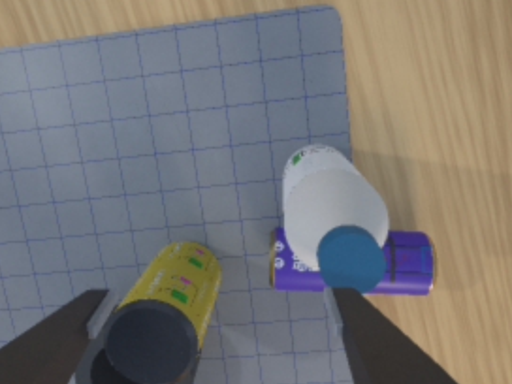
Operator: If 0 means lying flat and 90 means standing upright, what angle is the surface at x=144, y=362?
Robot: Around 0°
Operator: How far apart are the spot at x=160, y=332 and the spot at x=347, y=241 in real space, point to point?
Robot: Around 15.9 centimetres
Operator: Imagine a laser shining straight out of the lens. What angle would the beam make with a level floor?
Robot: Around 76°
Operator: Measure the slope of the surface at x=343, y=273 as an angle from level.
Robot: Around 0°
